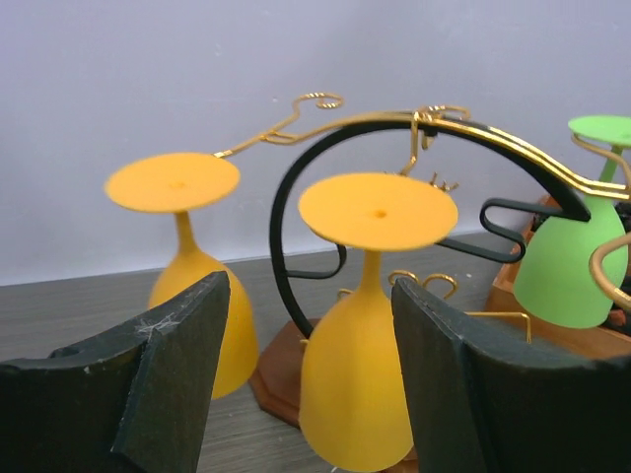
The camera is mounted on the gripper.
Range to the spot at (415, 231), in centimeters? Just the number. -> 16.8
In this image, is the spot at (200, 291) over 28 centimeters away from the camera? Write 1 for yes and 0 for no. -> 0
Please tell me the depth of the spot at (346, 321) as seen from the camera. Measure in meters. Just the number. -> 0.214
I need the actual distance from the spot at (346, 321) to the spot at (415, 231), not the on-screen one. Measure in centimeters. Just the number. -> 7.3
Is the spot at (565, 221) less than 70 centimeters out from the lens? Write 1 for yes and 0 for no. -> 1
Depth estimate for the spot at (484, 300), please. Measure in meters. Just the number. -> 0.537
